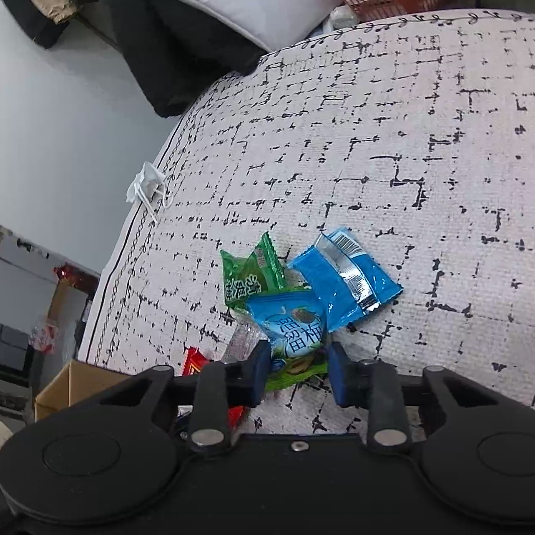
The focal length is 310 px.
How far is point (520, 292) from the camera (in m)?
0.13
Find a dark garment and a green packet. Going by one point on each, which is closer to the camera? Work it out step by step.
Dark garment: pixel (176, 50), depth ~ 35.7 cm
Green packet: pixel (254, 274), depth ~ 20.2 cm
Depths: 20.2 < 35.7
Closer: green packet
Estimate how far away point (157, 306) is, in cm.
30.6
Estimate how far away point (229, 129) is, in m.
0.34
